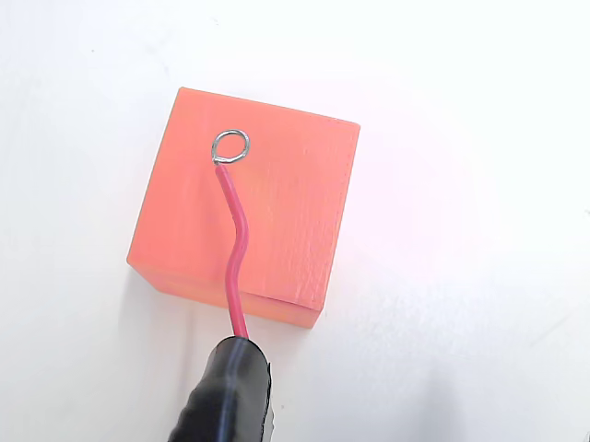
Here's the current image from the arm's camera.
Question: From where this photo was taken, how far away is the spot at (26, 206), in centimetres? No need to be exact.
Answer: The camera is 19 cm from the spot at (26, 206).

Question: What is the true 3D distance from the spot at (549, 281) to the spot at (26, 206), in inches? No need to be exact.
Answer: Straight line: 7 in.

